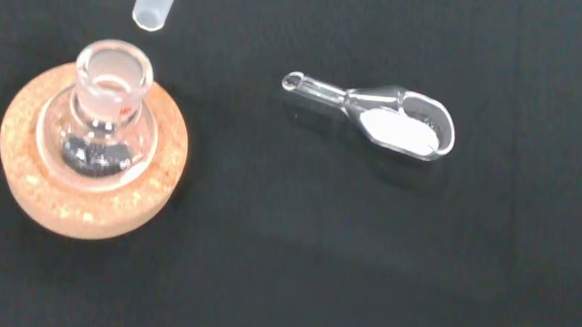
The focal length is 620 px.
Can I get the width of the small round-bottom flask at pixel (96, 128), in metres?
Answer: 0.047 metres
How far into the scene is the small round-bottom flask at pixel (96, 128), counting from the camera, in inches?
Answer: 9.7 inches
